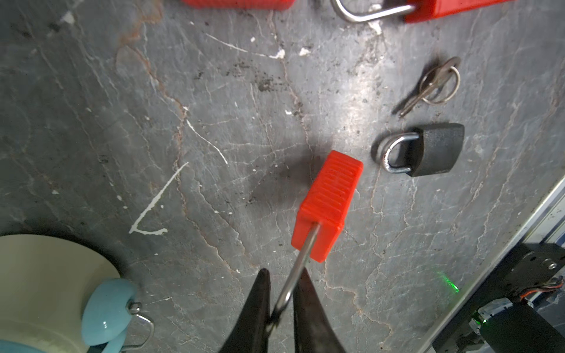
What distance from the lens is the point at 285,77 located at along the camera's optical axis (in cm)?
10.8

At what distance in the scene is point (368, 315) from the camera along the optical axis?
9.15 inches

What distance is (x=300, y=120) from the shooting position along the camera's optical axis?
11.9 cm

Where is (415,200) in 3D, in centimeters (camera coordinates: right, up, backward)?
(10.8, -2.5, -16.0)

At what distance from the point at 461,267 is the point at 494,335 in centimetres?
9.6

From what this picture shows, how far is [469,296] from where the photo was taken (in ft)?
0.830

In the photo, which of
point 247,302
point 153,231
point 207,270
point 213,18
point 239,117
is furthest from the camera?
point 207,270

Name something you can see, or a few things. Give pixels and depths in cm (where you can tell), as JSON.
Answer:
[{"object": "red lock", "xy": [330, 202]}, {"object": "black padlock", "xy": [428, 153], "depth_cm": 12.6}]

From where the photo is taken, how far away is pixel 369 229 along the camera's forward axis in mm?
168

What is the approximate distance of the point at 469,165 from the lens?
15.1 cm

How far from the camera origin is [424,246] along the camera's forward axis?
18.7 centimetres

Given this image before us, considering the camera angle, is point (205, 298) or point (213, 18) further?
point (205, 298)

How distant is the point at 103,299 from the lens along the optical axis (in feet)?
0.392

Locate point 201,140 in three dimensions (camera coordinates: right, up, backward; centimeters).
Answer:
(-4.7, 1.5, -11.7)

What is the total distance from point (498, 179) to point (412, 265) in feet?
0.332

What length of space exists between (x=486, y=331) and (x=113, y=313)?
0.378 meters

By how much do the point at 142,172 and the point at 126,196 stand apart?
0.021 meters

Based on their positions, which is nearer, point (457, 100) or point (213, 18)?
point (213, 18)
